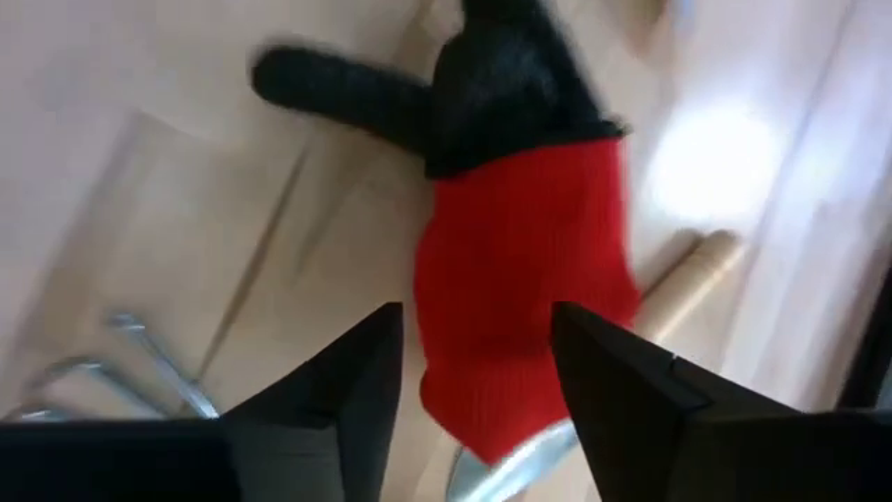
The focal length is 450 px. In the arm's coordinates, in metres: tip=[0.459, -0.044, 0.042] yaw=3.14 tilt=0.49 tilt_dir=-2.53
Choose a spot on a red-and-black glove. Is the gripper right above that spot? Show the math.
Red-and-black glove: at (523, 265)
Going straight down, the gripper lands at: (457, 310)
Gap right in the image ~ 0.015 m
Gap up in the image ~ 0.012 m
Image right, in the arm's axes = (cos(yaw), sin(yaw)) = (cos(3.14), sin(3.14)) = (-1.000, 0.002)
Image up, in the arm's axes = (-sin(yaw), cos(yaw)) = (-0.002, -1.000)
Move = gap right * image right + gap up * image up = 0.015 * (-1.000, 0.002) + 0.012 * (-0.002, -1.000) = (-0.015, -0.012) m
Goal = tip + move = (0.459, -0.044) + (-0.015, -0.012) = (0.444, -0.056) m
Length of the move = sqrt((-0.015)**2 + (-0.012)**2) = 0.019 m
Lined up (within 0.02 m)? 0.019 < 0.02, so yes
